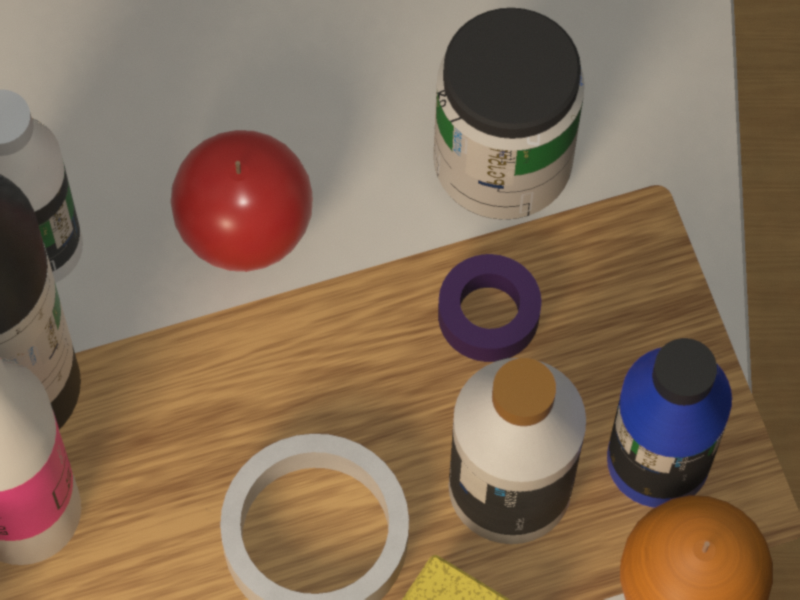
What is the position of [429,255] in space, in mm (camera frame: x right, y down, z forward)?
(16, -24, 1400)

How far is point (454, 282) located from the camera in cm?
137.3

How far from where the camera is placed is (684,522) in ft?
4.168

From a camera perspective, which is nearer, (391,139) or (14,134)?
(14,134)

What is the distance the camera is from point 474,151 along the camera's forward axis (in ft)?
4.388

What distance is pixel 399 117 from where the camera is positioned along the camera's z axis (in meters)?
1.434

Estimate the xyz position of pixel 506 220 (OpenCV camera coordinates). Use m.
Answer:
(0.058, -0.043, 1.409)

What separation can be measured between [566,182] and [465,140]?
0.096 meters

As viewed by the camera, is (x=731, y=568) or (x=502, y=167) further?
(x=502, y=167)

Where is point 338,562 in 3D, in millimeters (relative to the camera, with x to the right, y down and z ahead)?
(-32, 136, 1331)

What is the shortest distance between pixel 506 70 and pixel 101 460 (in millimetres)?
294

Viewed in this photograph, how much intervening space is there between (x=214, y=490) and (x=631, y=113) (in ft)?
1.040

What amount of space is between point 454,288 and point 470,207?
53 mm

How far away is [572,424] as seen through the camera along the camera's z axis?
4.093 feet

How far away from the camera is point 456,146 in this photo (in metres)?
1.348

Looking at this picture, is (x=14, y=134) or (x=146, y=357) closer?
(x=14, y=134)

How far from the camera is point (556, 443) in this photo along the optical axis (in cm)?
124.1

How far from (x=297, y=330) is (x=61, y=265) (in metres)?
0.131

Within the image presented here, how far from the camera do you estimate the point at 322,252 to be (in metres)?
1.401

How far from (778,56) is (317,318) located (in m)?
0.888

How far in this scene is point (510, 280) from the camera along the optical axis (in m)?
1.374
